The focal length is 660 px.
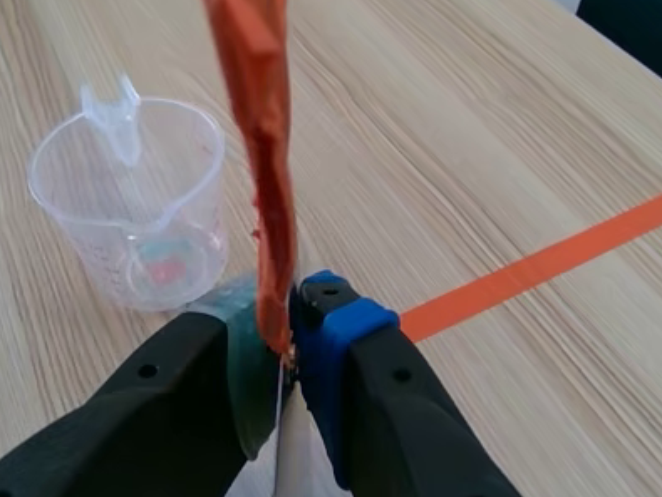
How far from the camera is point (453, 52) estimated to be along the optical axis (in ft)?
1.714

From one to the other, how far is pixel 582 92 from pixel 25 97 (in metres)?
0.417

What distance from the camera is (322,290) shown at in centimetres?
11.2

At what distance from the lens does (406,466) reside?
0.070 meters

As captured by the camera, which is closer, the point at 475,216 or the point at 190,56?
the point at 475,216

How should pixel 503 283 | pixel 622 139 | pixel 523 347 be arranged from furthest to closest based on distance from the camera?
pixel 622 139, pixel 503 283, pixel 523 347

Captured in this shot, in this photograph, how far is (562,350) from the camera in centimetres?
34.8

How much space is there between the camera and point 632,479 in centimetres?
30.1

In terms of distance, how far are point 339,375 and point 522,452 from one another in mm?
245

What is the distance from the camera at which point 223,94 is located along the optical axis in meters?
0.501

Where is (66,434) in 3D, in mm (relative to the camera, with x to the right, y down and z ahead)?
(-30, 21, 75)

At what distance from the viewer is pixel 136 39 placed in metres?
0.549

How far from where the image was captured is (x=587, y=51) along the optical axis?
1.698 feet

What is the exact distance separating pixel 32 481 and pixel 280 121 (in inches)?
1.91

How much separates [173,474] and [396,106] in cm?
42.3

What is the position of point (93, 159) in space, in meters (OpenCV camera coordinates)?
(-0.130, -0.049, 0.368)

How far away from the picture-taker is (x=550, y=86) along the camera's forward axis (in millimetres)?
491

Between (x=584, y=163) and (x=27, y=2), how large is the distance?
1.602 ft

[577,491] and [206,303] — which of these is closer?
[206,303]

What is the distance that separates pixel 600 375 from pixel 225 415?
11.16 inches

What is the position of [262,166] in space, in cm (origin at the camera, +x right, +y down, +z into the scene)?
(-0.8, -1.0, 8.3)

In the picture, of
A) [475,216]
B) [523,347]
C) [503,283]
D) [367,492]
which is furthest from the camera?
[475,216]

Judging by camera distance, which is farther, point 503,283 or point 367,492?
point 503,283
